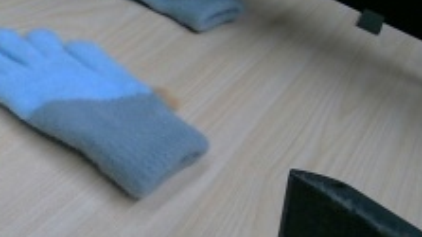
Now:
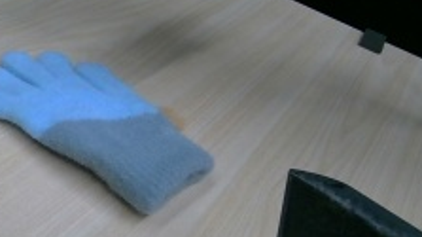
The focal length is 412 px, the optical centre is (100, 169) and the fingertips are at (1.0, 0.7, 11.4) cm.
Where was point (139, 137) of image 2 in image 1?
[131, 118]
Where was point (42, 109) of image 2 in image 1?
[30, 88]
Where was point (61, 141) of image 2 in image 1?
[50, 122]
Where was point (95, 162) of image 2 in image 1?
[85, 143]
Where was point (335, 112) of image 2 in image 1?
[333, 93]
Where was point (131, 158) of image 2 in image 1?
[123, 139]
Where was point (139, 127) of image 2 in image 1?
[131, 108]
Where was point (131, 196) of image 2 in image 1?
[123, 179]
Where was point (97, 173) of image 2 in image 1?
[87, 155]
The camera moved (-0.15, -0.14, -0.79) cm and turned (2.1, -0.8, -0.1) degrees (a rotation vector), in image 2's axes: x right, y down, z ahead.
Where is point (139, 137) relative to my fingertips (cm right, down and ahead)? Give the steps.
Same point in image 1: (131, 118)
Lens distortion: small
With the camera's turn undone = (131, 118) rotated by (-2.1, 0.8, 0.1) degrees = (137, 133)
Disparity in y = 133 - 137 = -4 px, too small to triangulate
Estimated depth ≈ 20.6 cm
Right of the camera = (x - centre x) × depth / focal length = (139 - 100) × 20.6 / 412 = 2.0 cm
Down from the camera = (y - centre y) × depth / focal length = (137 - 169) × 20.6 / 412 = -1.6 cm
Offset = (right, down, depth) - fingertips = (2.0, -1.6, 20.6) - (1.0, 0.7, 11.4) = (1.0, -2.3, 9.2) cm
Between the fingers? no
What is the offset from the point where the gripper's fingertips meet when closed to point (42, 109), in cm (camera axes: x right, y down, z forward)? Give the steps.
Same point in image 1: (30, 88)
Lens distortion: small
With the camera's turn undone = (30, 88) rotated by (-2.1, 0.8, 0.1) degrees = (36, 104)
Disparity in x = 36 - 42 = -6 px, too small to triangulate
Estimated depth ≈ 21.4 cm
Right of the camera = (x - centre x) × depth / focal length = (42 - 100) × 21.4 / 412 = -3.0 cm
Down from the camera = (y - centre y) × depth / focal length = (109 - 169) × 21.4 / 412 = -3.1 cm
Offset = (right, down, depth) - fingertips = (-3.0, -3.1, 21.4) - (1.0, 0.7, 11.4) = (-4.0, -3.8, 10.0) cm
Between the fingers? no
